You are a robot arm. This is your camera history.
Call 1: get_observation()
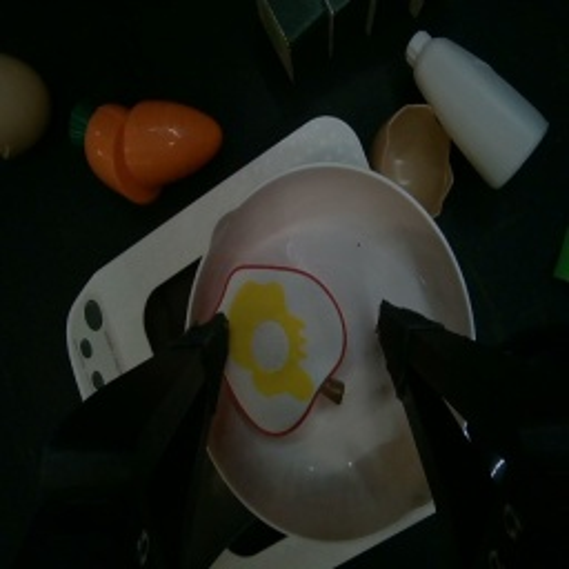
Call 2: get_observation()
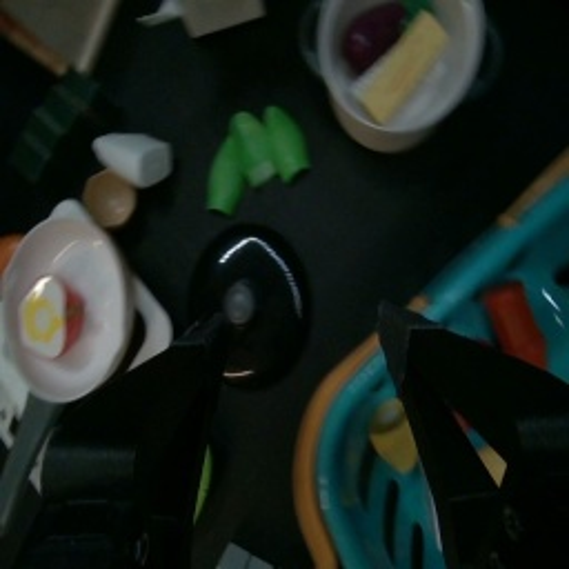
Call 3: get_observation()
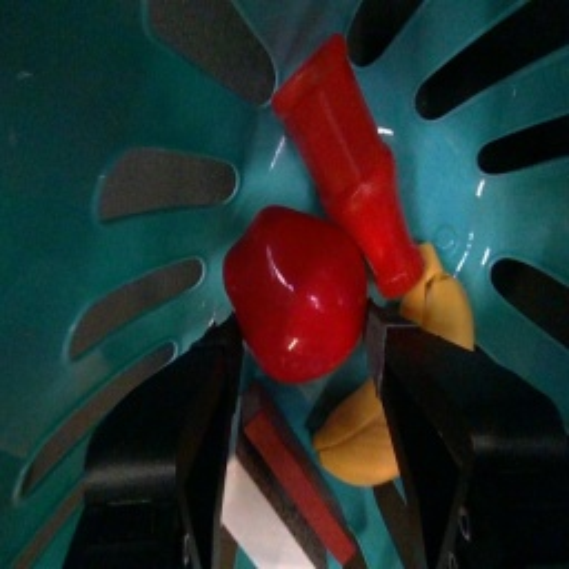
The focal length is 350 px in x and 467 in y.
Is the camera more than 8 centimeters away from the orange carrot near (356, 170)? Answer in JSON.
{"estimate": true}
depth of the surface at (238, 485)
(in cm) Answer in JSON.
{"estimate_cm": 14.4}
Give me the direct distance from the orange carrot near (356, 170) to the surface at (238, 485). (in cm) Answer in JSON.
{"estimate_cm": 10.5}
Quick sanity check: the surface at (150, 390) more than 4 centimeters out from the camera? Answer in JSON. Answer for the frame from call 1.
{"estimate": true}
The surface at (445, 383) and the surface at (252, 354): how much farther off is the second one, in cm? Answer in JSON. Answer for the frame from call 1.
{"estimate_cm": 6.0}
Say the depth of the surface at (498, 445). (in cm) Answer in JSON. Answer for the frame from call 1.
{"estimate_cm": 7.6}
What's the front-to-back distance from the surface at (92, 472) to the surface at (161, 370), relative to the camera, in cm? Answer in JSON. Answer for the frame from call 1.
{"estimate_cm": 2.8}
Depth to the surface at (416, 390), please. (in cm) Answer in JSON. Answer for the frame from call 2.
{"estimate_cm": 12.0}
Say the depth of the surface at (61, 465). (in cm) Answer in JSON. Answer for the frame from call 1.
{"estimate_cm": 7.0}
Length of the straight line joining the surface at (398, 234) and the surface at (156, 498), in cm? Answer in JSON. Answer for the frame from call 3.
{"estimate_cm": 10.3}
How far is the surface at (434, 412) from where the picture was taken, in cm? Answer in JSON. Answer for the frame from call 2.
{"estimate_cm": 11.5}
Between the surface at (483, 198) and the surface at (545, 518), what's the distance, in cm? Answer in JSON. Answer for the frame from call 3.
{"estimate_cm": 10.5}
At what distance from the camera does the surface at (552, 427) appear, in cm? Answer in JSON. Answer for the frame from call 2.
{"estimate_cm": 7.1}
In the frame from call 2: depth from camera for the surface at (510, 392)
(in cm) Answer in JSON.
{"estimate_cm": 7.8}
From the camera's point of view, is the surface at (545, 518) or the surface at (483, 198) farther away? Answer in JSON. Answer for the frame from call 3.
{"estimate": "surface at (483, 198)"}
